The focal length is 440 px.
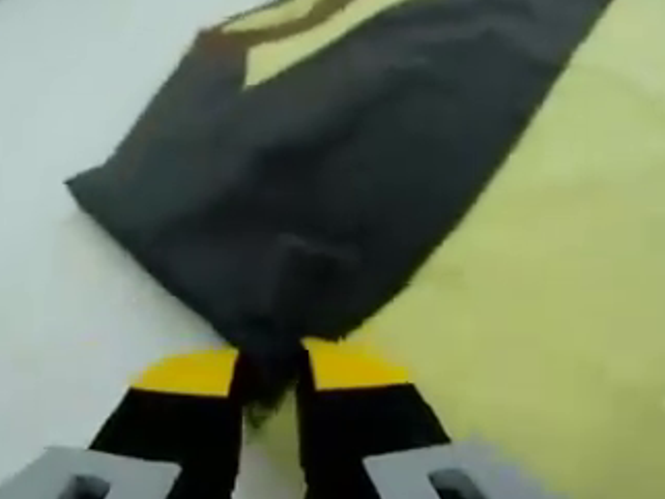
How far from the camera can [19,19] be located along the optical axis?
426 mm

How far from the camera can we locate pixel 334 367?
10.1 centimetres

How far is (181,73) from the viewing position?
0.230m

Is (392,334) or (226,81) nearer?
(392,334)

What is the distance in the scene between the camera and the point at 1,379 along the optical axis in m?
0.146

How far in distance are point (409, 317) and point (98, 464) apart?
95mm

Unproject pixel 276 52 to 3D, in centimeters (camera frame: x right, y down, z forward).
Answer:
(-2.8, -10.5, 21.8)

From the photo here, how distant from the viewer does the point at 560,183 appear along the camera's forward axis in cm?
14.6

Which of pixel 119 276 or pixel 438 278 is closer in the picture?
pixel 438 278

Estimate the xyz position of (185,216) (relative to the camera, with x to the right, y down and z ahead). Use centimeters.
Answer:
(-5.5, -1.2, 16.1)

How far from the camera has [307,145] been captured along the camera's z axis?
0.173 meters

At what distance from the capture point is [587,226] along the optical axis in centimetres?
13.6

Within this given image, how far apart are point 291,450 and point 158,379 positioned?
5.0 cm

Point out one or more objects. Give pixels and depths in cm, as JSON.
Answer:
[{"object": "dark grey sleeve", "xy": [357, 141], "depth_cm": 17.0}]

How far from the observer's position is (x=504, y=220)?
14.3cm

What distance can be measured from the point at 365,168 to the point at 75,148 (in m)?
0.175

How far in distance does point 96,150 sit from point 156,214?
0.295 ft
